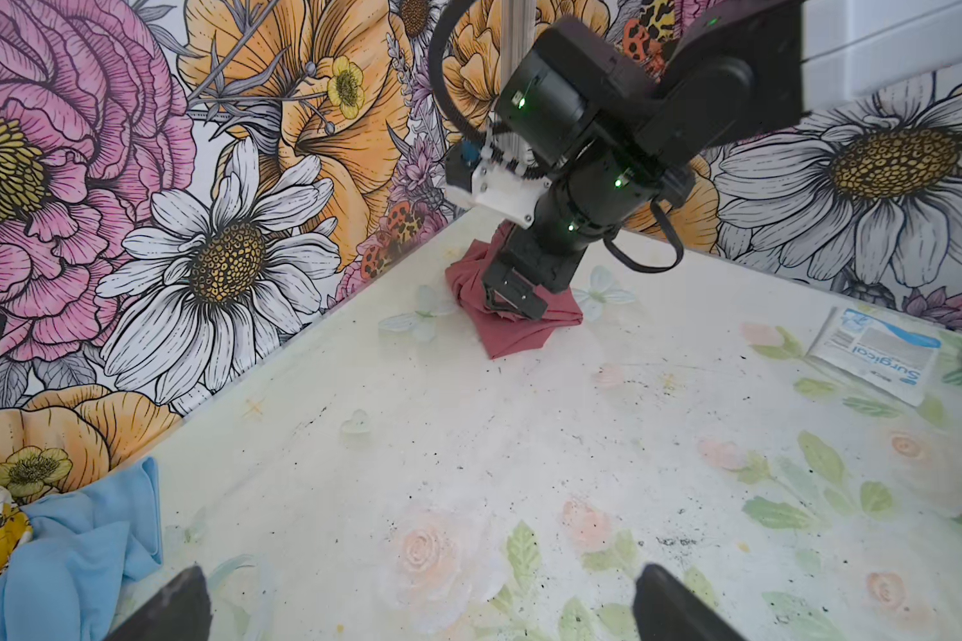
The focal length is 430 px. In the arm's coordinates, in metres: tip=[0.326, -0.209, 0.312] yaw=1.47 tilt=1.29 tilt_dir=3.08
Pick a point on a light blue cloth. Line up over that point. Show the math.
Light blue cloth: pixel (78, 576)
Going straight down, the gripper lands: below the image
Gap right in the image ≈ -0.325 m
Gap up in the image ≈ 0.116 m
Image right, in the arm's axes = (cos(yaw), sin(yaw)) = (cos(1.47), sin(1.47)) = (0.101, 0.995)
Image up, in the arm's axes = (-sin(yaw), cos(yaw)) = (-0.995, 0.101)
Move = gap right * image right + gap up * image up = -0.325 * (0.101, 0.995) + 0.116 * (-0.995, 0.101) = (-0.148, -0.312) m
New position = tip + move = (0.326, -0.209) + (-0.148, -0.312) = (0.178, -0.521) m
Length of the move = sqrt((-0.148)^2 + (-0.312)^2) = 0.345 m
Lined up already (within 0.02 m)? 0.345 >= 0.02, so no
